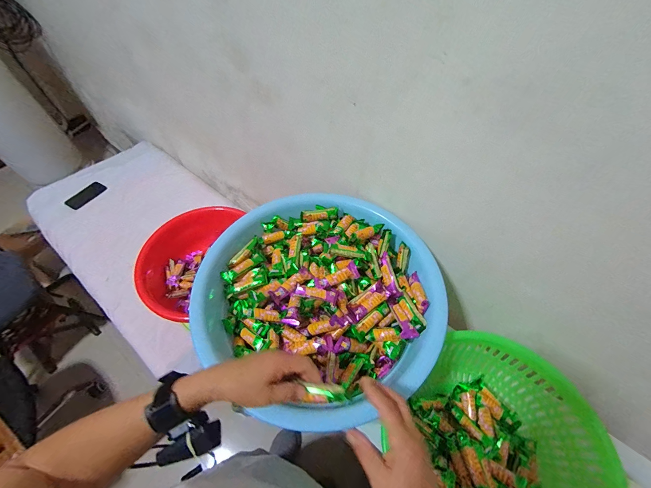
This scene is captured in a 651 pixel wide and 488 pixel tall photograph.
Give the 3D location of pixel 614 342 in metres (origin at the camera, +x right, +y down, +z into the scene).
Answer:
(0.505, 0.172, 0.487)

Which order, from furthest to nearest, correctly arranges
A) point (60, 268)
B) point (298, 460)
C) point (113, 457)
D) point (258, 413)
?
point (60, 268)
point (298, 460)
point (258, 413)
point (113, 457)

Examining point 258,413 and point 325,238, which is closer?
point 258,413

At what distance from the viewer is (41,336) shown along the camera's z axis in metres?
1.282

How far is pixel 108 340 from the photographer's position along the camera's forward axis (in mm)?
1519

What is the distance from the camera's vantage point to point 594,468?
1.460ft

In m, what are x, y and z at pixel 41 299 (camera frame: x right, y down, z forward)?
(-1.375, 0.269, 1.345)

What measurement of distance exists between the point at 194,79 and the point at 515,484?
1288mm

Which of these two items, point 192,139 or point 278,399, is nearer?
point 278,399

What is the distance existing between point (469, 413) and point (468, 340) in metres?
0.140

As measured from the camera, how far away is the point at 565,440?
0.493 metres

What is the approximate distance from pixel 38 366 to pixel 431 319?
182.4 cm

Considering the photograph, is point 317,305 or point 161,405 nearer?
point 161,405

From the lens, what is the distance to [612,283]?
0.472 metres

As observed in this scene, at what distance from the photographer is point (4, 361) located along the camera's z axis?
1.205m

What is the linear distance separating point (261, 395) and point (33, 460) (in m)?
0.232

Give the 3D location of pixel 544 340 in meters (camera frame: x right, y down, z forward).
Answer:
(0.458, 0.202, 0.583)

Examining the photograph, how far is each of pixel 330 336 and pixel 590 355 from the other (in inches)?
19.51

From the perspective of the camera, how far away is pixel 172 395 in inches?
12.48

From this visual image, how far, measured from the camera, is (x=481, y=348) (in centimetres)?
55.2

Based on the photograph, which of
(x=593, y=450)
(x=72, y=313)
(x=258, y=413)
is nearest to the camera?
(x=258, y=413)

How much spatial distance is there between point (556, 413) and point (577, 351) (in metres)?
0.126

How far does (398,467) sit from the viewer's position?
0.966ft
